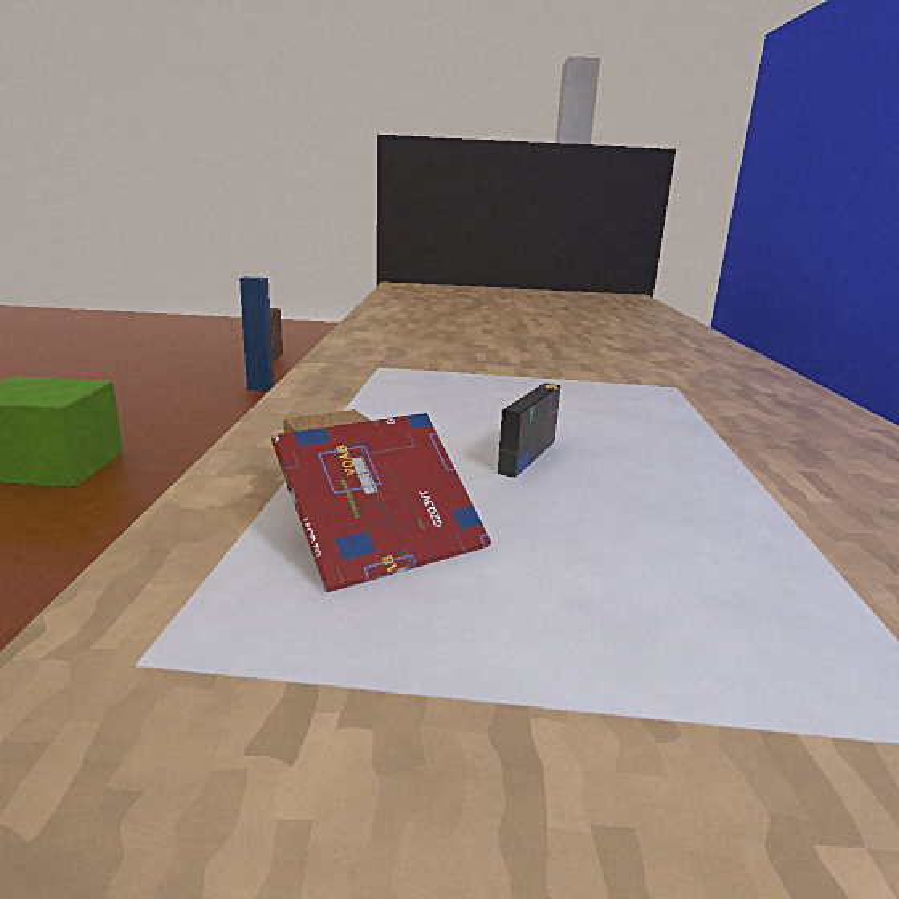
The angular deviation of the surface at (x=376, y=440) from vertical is 54 deg.
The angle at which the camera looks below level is 21 deg.
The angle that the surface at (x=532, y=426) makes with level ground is 90 deg.
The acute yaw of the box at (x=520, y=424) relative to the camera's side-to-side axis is 63 deg.
